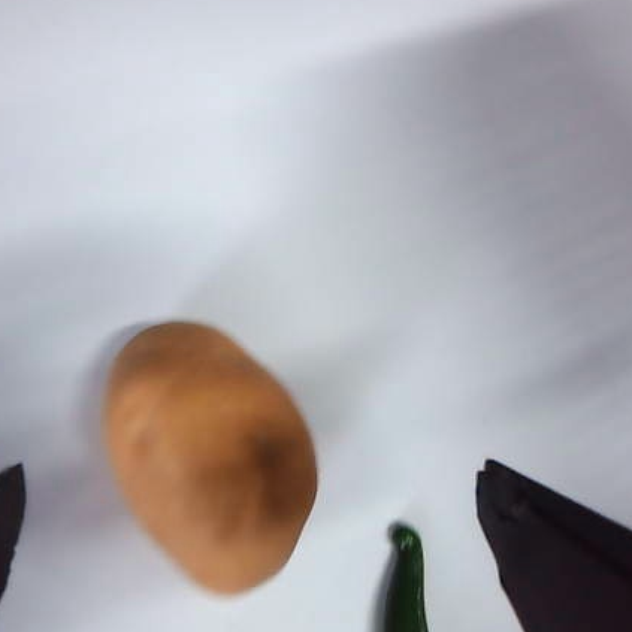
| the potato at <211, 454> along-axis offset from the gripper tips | 0.06 m |
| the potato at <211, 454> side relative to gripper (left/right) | left |
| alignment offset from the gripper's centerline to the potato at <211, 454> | left: 0.01 m / down: 0.03 m |
